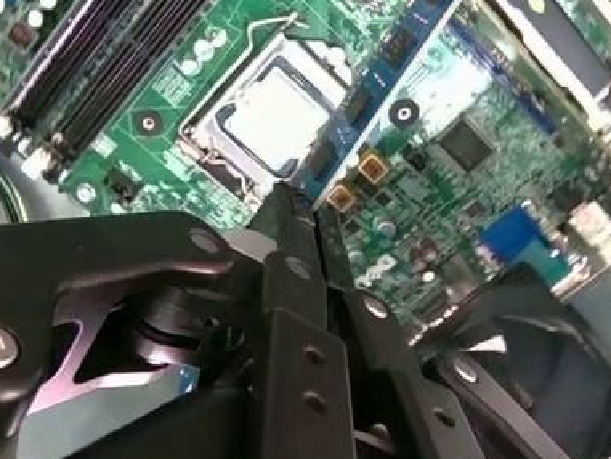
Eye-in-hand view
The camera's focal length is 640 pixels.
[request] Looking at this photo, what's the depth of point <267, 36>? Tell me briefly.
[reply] The image puts point <267, 36> at a depth of 0.25 meters.
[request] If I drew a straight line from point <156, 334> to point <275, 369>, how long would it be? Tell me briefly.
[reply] Point <156, 334> and point <275, 369> are 0.03 meters apart.
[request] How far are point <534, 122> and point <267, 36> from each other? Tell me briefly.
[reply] As the crow flies, point <534, 122> to point <267, 36> is 0.12 meters.
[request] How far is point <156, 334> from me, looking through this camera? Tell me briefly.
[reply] Point <156, 334> appears at a camera distance of 0.11 meters.
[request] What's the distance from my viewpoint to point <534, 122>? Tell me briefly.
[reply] Point <534, 122> appears at a camera distance of 0.27 meters.
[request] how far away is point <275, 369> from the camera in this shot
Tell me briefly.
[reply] The camera is separated from point <275, 369> by 0.09 meters.
